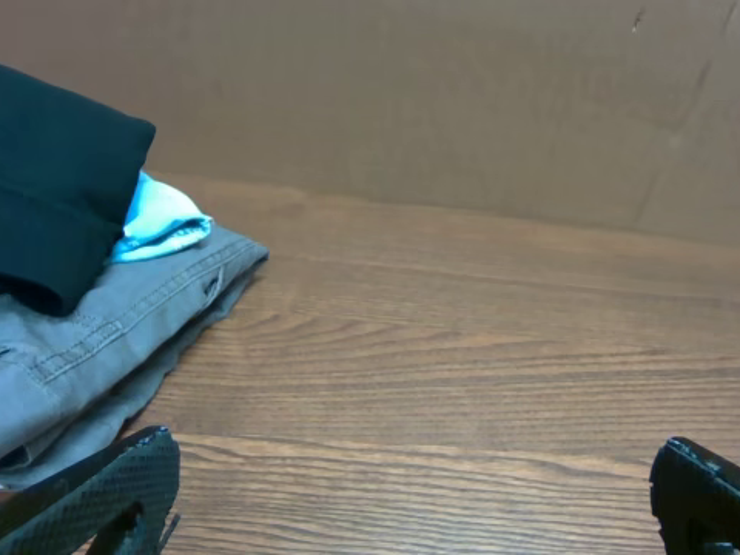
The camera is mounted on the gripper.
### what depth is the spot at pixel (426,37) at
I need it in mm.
Around 513 mm

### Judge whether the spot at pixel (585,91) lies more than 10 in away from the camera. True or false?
True

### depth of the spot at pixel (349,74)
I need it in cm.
Around 54 cm

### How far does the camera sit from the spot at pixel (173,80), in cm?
Around 55 cm

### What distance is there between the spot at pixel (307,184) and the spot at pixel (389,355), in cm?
Around 30 cm

